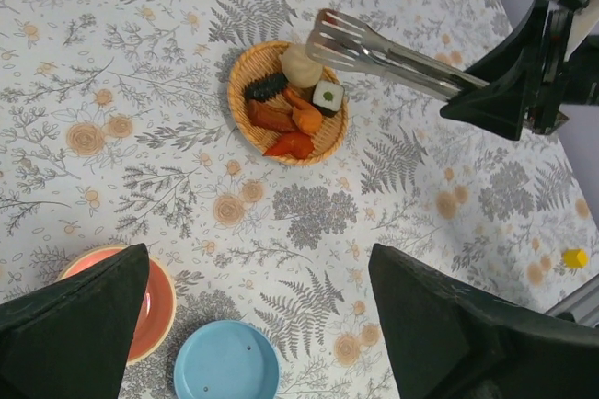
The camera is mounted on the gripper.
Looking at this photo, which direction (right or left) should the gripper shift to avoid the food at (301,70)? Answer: left
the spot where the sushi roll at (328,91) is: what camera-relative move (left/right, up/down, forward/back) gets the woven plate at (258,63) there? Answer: right: 9.7 centimeters, down: 3.4 centimeters, forward: 1.3 centimeters
